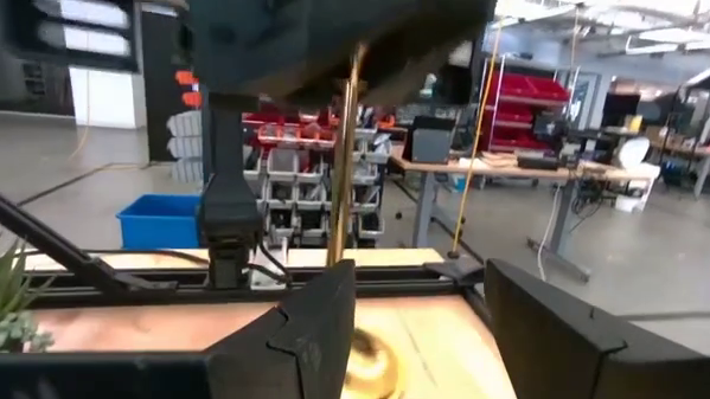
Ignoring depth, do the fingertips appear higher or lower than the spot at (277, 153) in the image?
In the image, the fingertips appear lower than the spot at (277, 153).
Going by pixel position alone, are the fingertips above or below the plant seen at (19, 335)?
In the image, the fingertips are above the plant seen at (19, 335).
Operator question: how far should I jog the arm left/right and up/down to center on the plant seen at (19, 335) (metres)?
The gripper is lined up with the plant seen at (19, 335) once it moves 0.347 metres to the left and 0.180 metres down.
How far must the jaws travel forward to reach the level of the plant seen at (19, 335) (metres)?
Looking down the gripper's axis, the fingertips are behind the plant seen at (19, 335) by 0.195 metres.
